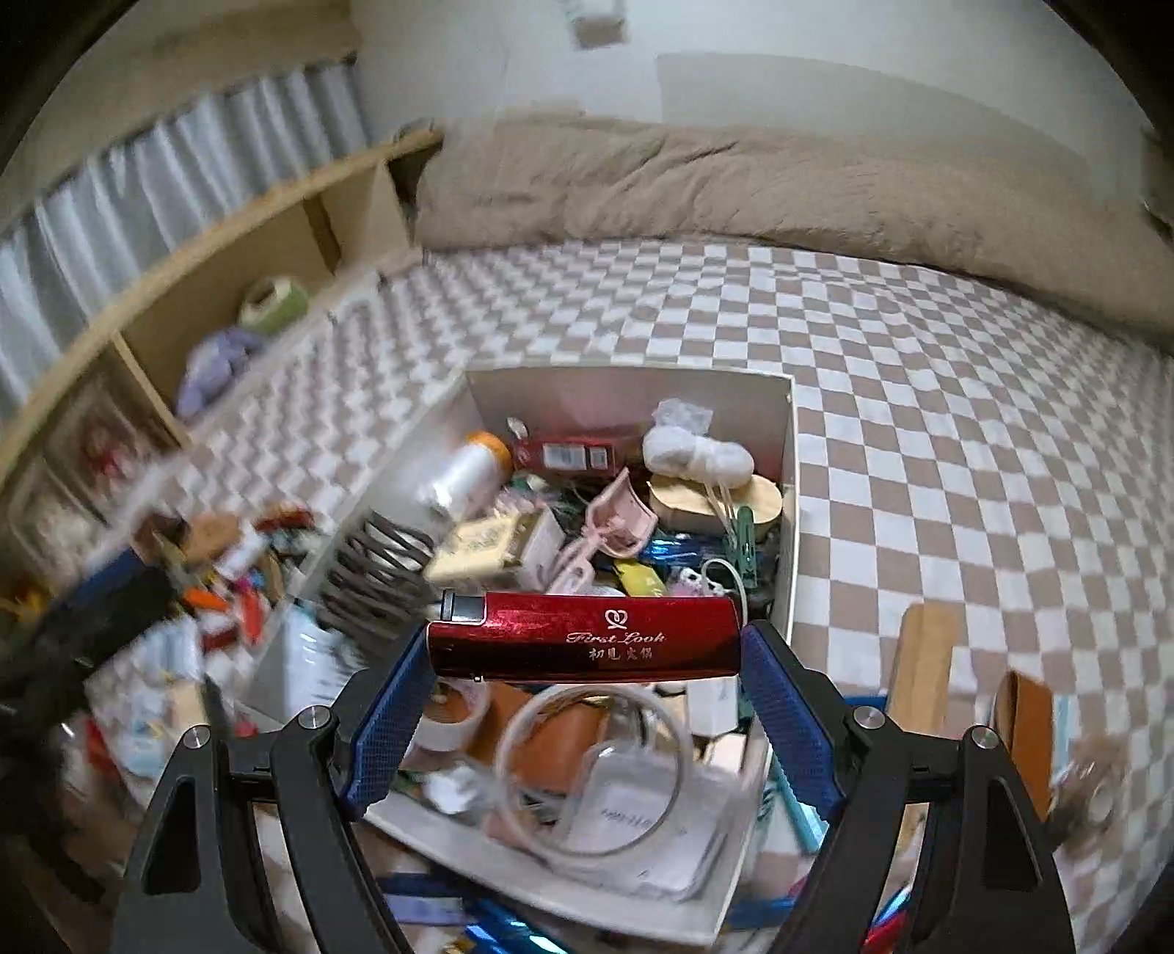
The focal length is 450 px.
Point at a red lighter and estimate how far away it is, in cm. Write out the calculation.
Position in the image: (515, 637)
Edges: (582, 683), (584, 596)
Span in the image = √((584 - 582)² + (683 - 596)²) = 87 px
Physical span ≈ 2.3 cm
Depth = focal length · physical span / span in the image = 450 · 2.3 / 87 = 11.9 cm
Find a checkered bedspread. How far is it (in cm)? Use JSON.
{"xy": [963, 459], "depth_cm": 32.9}
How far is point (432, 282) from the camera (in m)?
0.77
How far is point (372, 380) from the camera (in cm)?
57.4
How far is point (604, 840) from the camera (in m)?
0.16
